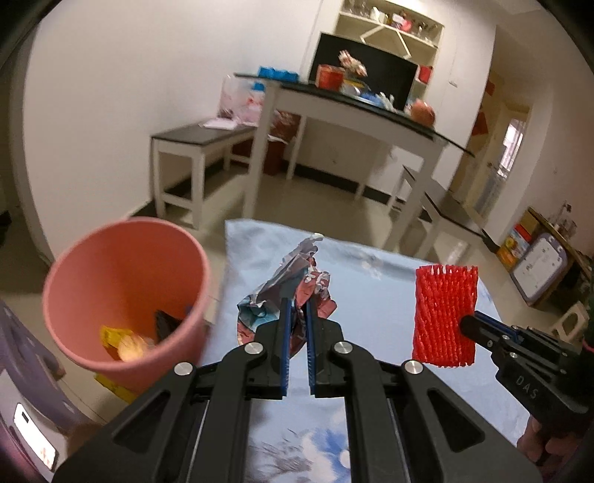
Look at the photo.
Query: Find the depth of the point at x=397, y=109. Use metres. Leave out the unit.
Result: 1.280
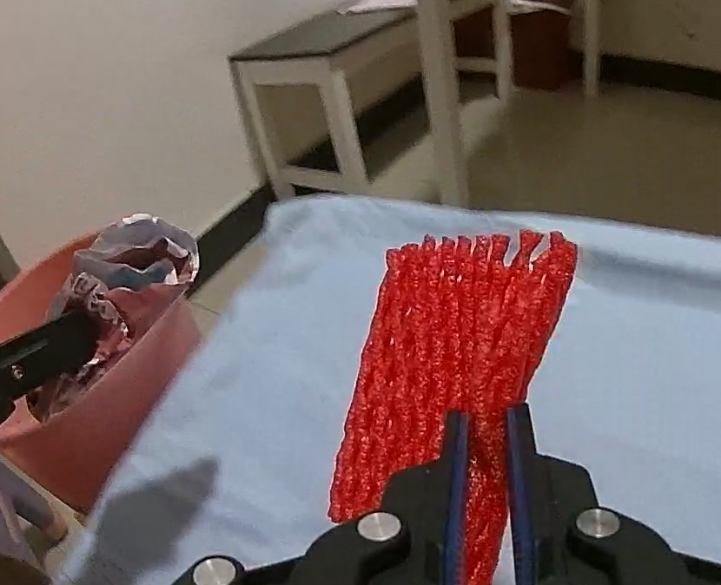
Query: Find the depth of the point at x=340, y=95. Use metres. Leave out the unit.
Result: 1.043
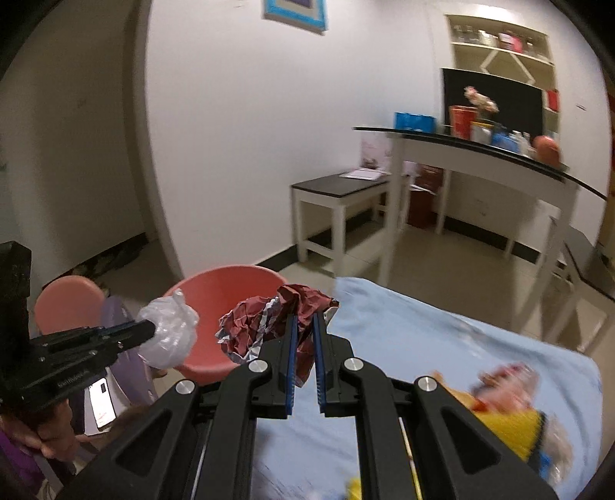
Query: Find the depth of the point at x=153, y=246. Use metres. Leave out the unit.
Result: 1.694
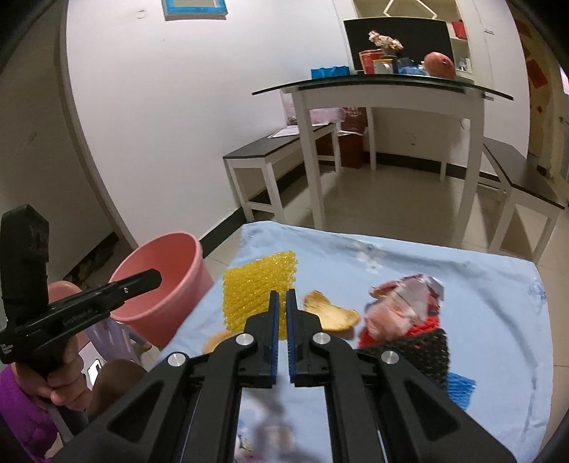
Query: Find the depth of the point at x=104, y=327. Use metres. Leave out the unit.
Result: 0.480
